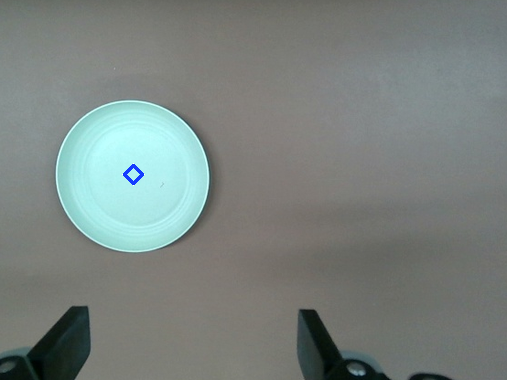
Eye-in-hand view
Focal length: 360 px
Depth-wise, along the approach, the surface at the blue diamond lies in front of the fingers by 0.386 metres.
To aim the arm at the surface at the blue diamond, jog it 0.119 metres to the left and 0.034 metres up.
